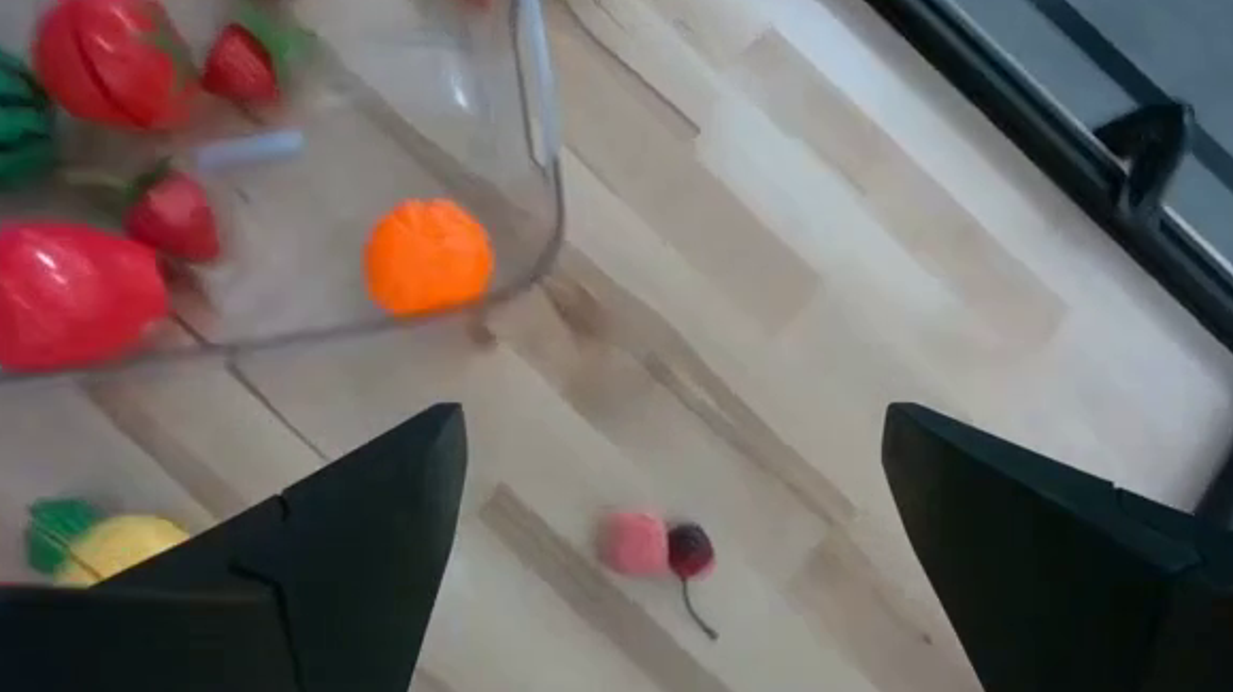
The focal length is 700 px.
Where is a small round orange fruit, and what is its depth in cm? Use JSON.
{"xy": [426, 254], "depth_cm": 27.5}
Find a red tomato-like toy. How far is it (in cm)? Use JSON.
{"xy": [109, 50], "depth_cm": 25.4}
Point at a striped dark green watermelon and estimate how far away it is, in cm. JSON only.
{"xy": [1, 103], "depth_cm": 24.8}
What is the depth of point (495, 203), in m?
0.325
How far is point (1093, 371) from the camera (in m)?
0.367
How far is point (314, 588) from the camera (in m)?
0.062
